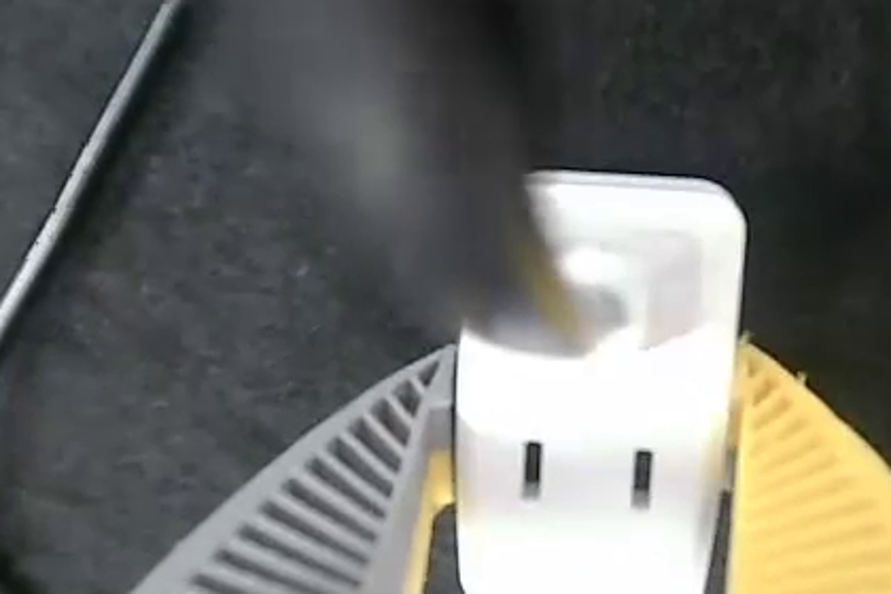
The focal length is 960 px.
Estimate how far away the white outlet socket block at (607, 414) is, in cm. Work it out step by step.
Physical size ≈ 3.0 cm
Edges: (458, 399), (726, 426)
Size in the image = √((726 − 458)² + (426 − 399)²) = 269 px
Distance = focal length × physical size ÷ size in the image = 960 × 3.0 ÷ 269 = 10.7 cm
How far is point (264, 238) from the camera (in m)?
0.120
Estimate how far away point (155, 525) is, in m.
0.129
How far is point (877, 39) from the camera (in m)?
0.107
